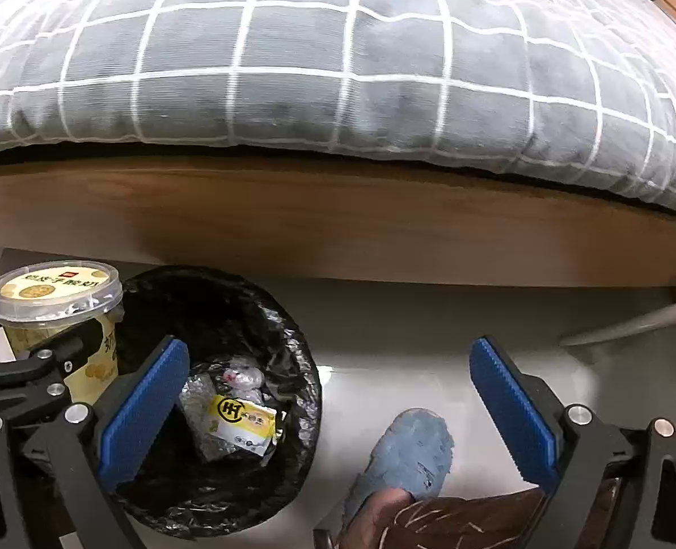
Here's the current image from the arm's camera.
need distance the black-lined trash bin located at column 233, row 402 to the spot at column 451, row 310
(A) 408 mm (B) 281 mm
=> (A)
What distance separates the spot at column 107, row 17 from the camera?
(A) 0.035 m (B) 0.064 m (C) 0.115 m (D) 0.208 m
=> (C)
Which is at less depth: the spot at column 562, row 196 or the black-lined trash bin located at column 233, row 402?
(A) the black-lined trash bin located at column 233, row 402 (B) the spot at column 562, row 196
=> (B)
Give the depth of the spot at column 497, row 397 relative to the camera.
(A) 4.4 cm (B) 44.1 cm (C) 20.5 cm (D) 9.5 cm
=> (D)
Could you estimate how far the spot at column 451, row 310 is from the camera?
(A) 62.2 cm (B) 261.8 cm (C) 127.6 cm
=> (A)
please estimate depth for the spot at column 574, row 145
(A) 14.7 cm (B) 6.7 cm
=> (A)
